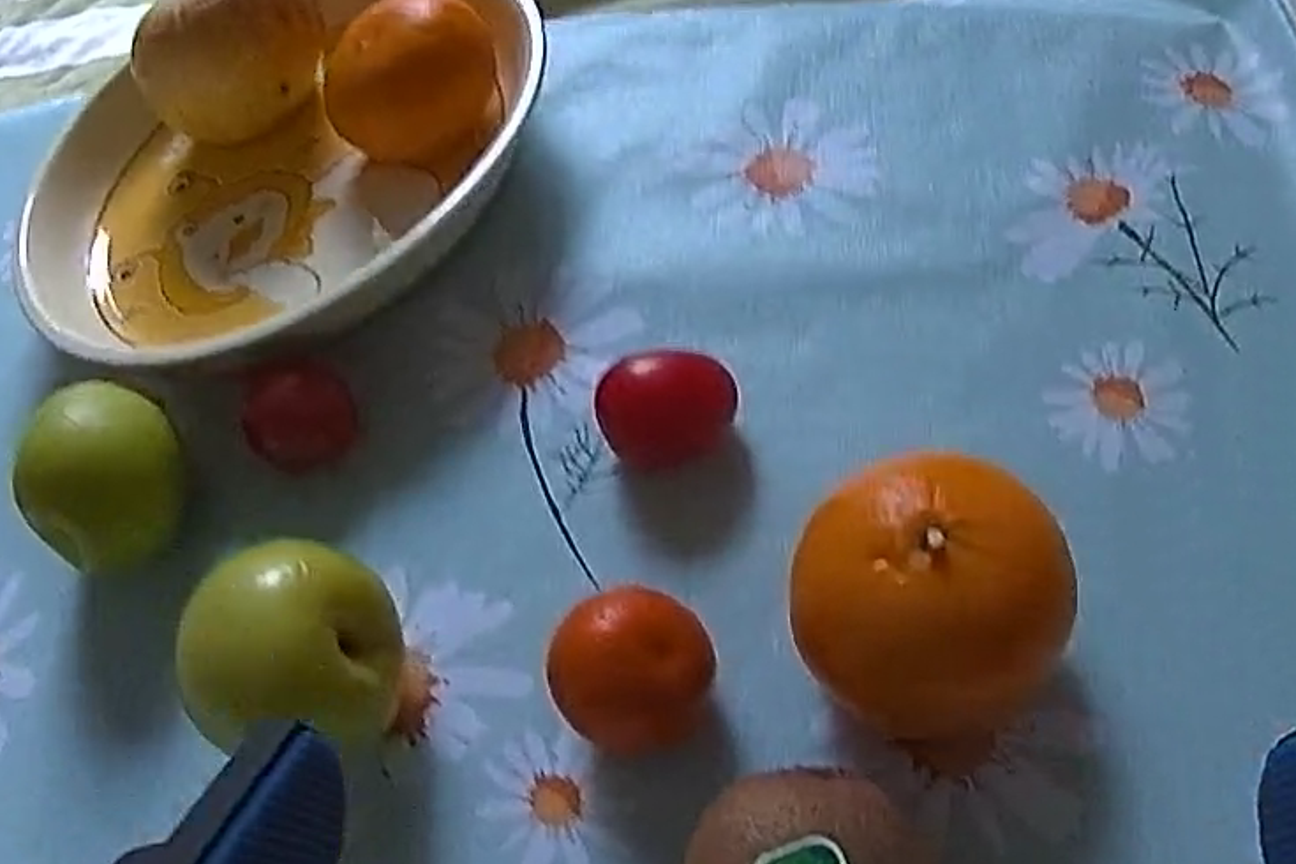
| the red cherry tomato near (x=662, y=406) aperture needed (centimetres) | 3.5 |
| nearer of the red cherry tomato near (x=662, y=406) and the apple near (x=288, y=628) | apple |
